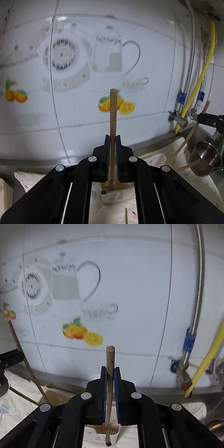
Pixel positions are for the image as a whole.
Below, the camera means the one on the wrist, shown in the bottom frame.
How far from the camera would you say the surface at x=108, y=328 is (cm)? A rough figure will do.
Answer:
28 cm
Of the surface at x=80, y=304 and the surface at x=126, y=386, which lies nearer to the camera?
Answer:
The surface at x=126, y=386
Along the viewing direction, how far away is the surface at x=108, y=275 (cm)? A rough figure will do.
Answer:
23 cm
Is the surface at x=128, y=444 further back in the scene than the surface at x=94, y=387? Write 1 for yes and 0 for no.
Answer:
1
